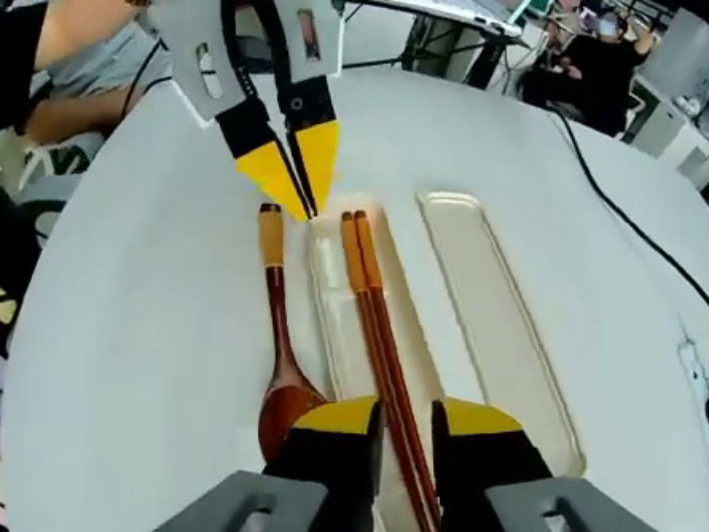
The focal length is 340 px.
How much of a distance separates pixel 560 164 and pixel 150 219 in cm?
44.3

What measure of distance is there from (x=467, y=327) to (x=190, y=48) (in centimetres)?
21.4

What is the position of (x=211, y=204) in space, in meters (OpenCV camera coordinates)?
(-0.105, -0.042, 0.226)

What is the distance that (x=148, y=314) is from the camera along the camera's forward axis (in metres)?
0.173

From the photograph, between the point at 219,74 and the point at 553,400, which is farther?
the point at 553,400

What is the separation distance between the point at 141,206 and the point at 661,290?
510mm

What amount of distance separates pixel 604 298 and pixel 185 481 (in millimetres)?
334

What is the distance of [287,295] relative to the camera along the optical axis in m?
0.197

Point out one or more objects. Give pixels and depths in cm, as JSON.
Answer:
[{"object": "white round table", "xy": [144, 344], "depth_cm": 16.2}]

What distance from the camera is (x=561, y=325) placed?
21.3cm

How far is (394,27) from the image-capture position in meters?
1.419

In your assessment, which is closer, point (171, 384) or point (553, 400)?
point (171, 384)

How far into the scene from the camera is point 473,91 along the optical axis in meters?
0.429

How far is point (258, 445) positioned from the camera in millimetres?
146

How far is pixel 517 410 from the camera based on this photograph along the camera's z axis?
172mm

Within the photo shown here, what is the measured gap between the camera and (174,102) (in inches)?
11.60

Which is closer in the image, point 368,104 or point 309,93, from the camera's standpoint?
point 309,93

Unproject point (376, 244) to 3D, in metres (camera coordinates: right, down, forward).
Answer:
(0.015, -0.014, 0.224)
